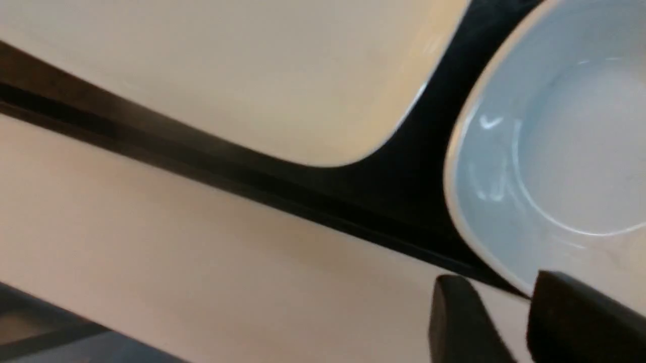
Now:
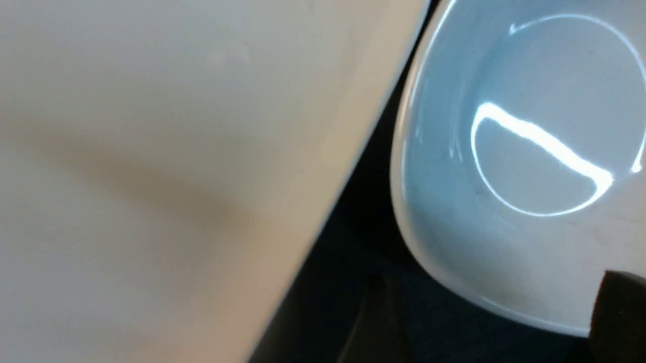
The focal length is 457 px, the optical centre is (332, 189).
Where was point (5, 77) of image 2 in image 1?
out of view
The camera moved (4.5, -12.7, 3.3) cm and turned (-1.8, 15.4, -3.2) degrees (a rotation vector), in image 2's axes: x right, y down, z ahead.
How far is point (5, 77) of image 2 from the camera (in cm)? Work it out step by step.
In image 1: out of view, so can't triangulate
Estimated depth ≈ 12.2 cm
